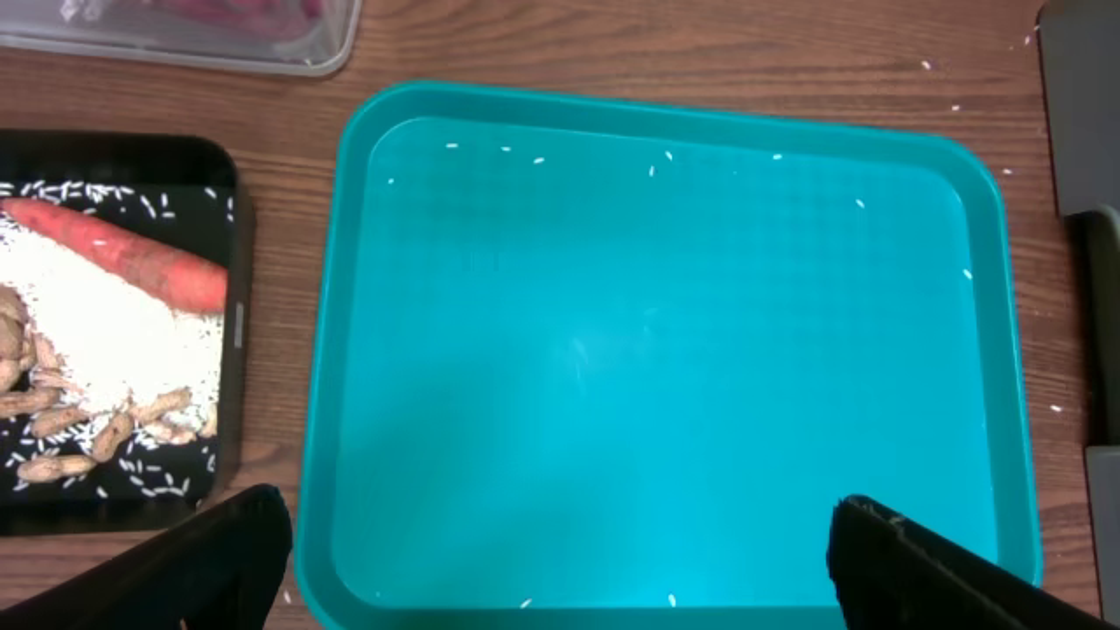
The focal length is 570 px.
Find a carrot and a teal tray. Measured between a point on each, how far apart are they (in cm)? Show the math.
Carrot: pixel (132, 261), depth ≈ 27.5 cm
Teal tray: pixel (665, 352), depth ≈ 33.2 cm
Gap in the image plane ≈ 27.4 cm
Depth gap = 33.2 − 27.5 = 5.7 cm
Distance = √(gap in the image plane² + depth gap²) = √(27.4² + 5.7²) = 28.0 cm
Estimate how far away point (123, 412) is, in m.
0.28
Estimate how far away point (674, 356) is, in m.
0.33
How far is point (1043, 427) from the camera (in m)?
0.36
